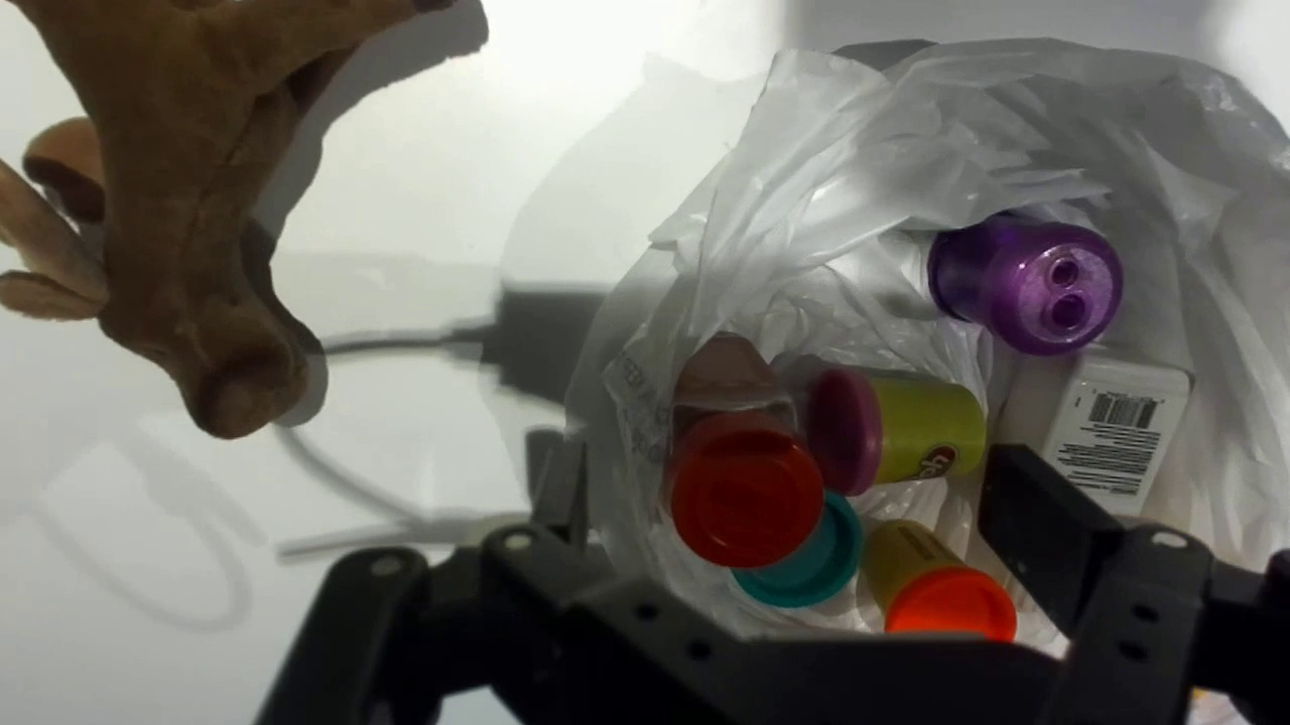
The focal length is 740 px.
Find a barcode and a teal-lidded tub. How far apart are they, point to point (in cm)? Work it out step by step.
Barcode: pixel (1123, 410), depth: about 28.6 cm
Teal-lidded tub: pixel (805, 565), depth: about 27.9 cm
Difference across the image: about 13.7 cm
Depth difference = 28.6 - 27.9 = 0.7 cm
Total distance = sqrt(difference across the image^2 + depth difference^2) = sqrt(13.7^2 + 0.7^2) = 13.7 cm
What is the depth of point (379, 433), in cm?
30.7
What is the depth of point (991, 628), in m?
0.294
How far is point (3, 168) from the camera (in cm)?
20.6
